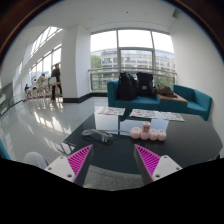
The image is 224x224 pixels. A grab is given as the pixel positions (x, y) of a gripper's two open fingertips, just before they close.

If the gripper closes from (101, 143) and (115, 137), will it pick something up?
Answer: No

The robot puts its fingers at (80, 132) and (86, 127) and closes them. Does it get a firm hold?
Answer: No

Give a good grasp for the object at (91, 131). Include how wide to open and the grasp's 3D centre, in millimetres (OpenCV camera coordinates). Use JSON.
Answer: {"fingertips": [[96, 138], [104, 130]], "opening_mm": 84, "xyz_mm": [-61, 121, 462]}

